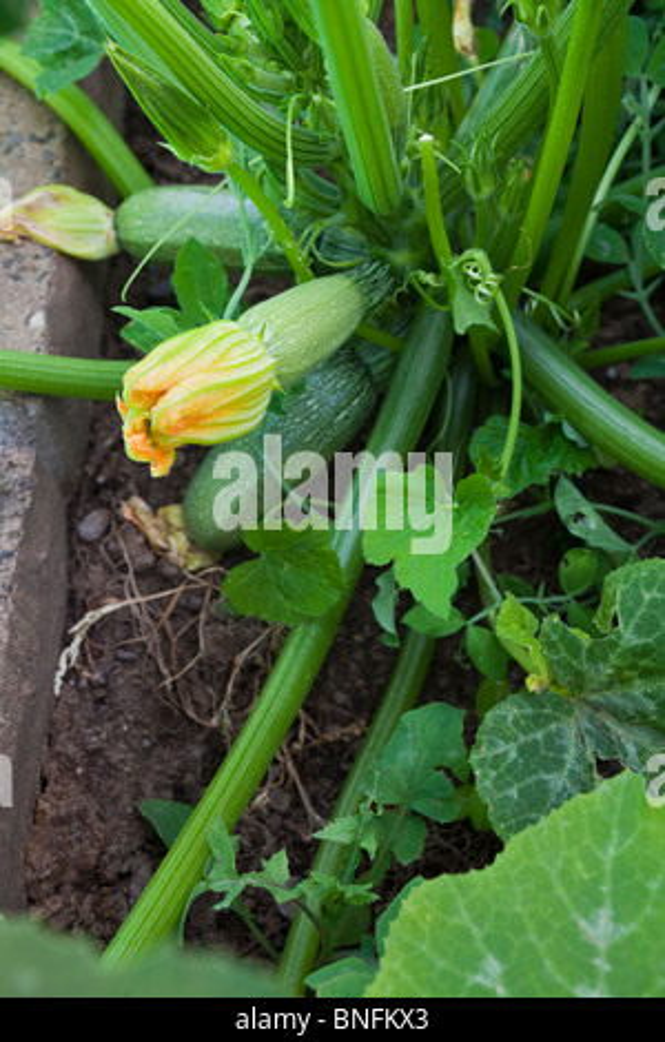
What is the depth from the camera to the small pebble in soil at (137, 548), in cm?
96.9
